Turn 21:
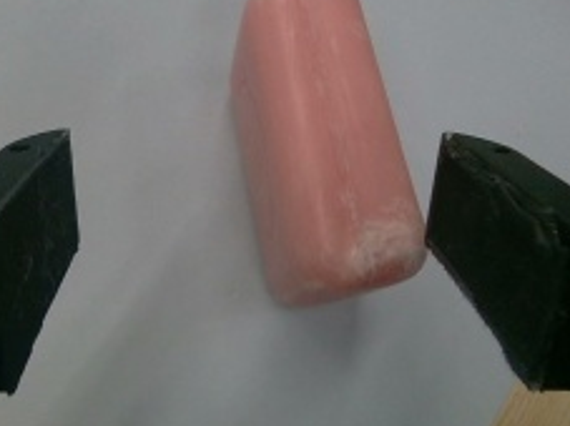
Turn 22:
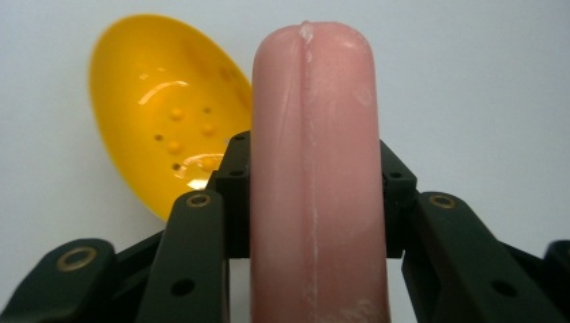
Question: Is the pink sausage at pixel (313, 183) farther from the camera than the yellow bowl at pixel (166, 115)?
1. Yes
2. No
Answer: 2.

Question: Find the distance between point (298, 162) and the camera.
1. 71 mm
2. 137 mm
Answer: 1.

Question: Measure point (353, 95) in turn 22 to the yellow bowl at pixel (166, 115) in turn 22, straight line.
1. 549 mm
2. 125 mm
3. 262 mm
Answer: 2.

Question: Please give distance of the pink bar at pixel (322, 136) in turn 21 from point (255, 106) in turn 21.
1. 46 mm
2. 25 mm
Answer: 2.

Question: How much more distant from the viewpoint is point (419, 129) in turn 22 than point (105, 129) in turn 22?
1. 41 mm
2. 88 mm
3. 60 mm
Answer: 2.

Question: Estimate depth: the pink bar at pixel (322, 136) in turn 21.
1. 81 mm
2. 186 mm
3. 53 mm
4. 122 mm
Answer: 4.

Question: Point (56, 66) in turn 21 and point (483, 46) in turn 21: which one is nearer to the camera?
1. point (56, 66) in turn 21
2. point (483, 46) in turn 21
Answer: 1.

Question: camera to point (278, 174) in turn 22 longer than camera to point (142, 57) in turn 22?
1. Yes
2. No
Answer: 2.

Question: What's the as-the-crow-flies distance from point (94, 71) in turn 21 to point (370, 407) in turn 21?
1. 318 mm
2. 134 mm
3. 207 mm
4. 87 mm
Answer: 2.

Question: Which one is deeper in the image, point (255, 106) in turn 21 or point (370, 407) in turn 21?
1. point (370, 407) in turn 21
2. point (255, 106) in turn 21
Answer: 1.

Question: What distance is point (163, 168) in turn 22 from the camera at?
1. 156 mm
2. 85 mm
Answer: 1.

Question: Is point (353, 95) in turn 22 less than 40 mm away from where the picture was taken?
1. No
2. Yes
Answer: 1.

